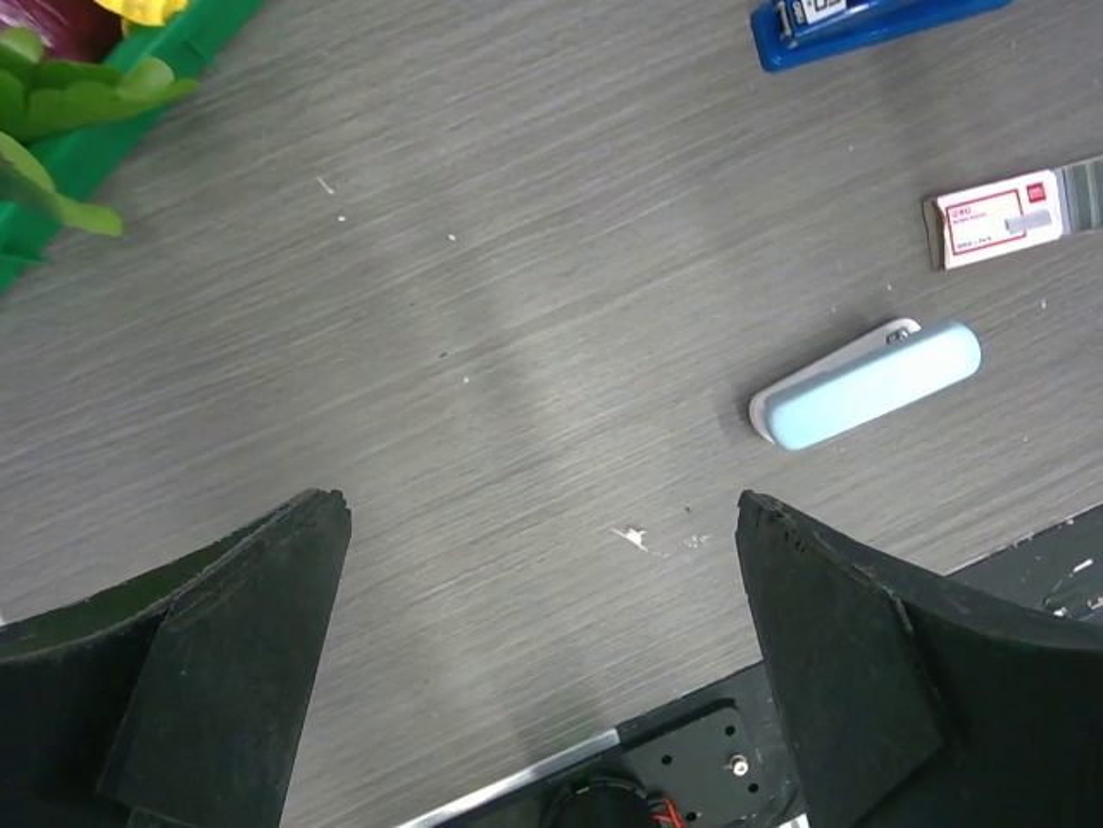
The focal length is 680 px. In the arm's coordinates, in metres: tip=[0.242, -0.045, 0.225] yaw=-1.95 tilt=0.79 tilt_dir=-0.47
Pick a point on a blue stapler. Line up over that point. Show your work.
Blue stapler: pixel (798, 33)
Where the gripper would land: (507, 416)
Error right in the image ≈ 0.139 m
Error up in the image ≈ 0.184 m
Image right, in the arm's axes = (cos(yaw), sin(yaw)) = (cos(-1.95), sin(-1.95)) = (-0.370, -0.929)
Image up, in the arm's axes = (-sin(yaw), cos(yaw)) = (0.929, -0.370)
Move = error right * image right + error up * image up = 0.139 * (-0.370, -0.929) + 0.184 * (0.929, -0.370) = (0.120, -0.197) m
Target = tip + move = (0.242, -0.045) + (0.120, -0.197) = (0.362, -0.242) m
Length of the move = sqrt(0.120^2 + (-0.197)^2) = 0.231 m
Lined up before the move (within 0.02 m)? 0.231 >= 0.02, so no
